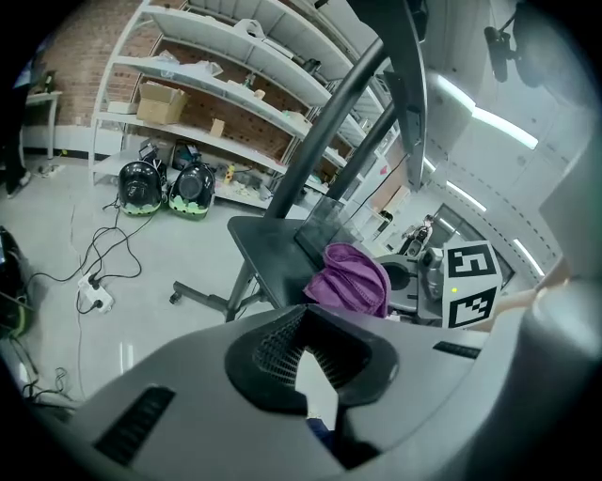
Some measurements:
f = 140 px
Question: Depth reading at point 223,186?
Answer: 125 centimetres

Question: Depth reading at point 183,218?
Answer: 91 centimetres

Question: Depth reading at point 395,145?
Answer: 249 centimetres

